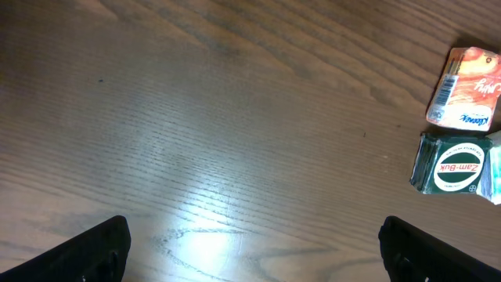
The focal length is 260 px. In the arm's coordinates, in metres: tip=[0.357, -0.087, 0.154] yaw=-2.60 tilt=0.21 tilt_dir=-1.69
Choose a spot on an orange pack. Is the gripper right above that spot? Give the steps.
Orange pack: at (462, 108)
Where the gripper would land: (230, 127)
Error right in the image ≈ 0.220 m
Error up in the image ≈ 0.023 m
Image right, in the arm's axes = (cos(yaw), sin(yaw)) = (cos(-2.60), sin(-2.60)) = (-0.857, -0.516)
Image up, in the arm's axes = (-sin(yaw), cos(yaw)) = (0.516, -0.857)
Move = error right × image right + error up × image up = 0.220 × (-0.857, -0.516) + 0.023 × (0.516, -0.857) = (-0.177, -0.133) m
Goal = tip + move = (0.357, -0.087) + (-0.177, -0.133) = (0.180, -0.220) m
Distance to move = √((-0.177)² + (-0.133)²) = 0.221 m
Lined up (within 0.02 m)? 0.221 ≥ 0.02, so no
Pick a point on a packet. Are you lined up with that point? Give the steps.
Packet: at (451, 155)
Where the gripper would land: (230, 127)
Error right in the image ≈ 0.224 m
Error up in the image ≈ -0.027 m
Image right, in the arm's axes = (cos(yaw), sin(yaw)) = (cos(-2.60), sin(-2.60)) = (-0.857, -0.516)
Image up, in the arm's axes = (-sin(yaw), cos(yaw)) = (0.516, -0.857)
Move = error right × image right + error up × image up = 0.224 × (-0.857, -0.516) + (-0.027) × (0.516, -0.857) = (-0.206, -0.092) m
Goal = tip + move = (0.357, -0.087) + (-0.206, -0.092) = (0.151, -0.179) m
Distance to move = √((-0.206)² + (-0.092)²) = 0.226 m
Lined up (within 0.02 m)? 0.226 ≥ 0.02, so no
